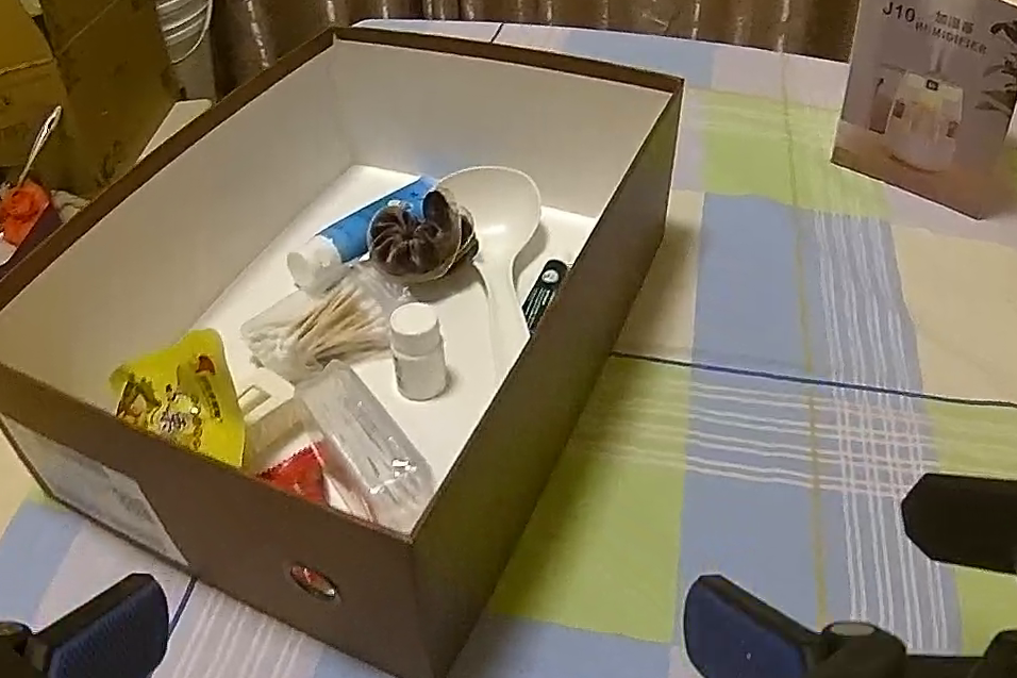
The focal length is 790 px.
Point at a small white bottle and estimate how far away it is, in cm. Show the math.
Position in the image: (419, 349)
Edges: (409, 305), (427, 400)
Span in the image = √((427 − 409)² + (400 − 305)²) = 97 px
Physical span ≈ 5.3 cm
Depth = focal length × physical span / span in the image = 790 × 5.3 / 97 = 43.2 cm
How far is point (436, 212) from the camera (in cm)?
46.2
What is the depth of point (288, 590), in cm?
30.8
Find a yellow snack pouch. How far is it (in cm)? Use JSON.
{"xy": [177, 404], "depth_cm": 36.1}
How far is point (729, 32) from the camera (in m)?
1.487
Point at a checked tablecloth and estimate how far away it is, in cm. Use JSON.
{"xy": [814, 373], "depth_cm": 42.0}
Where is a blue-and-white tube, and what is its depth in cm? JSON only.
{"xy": [335, 240], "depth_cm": 48.7}
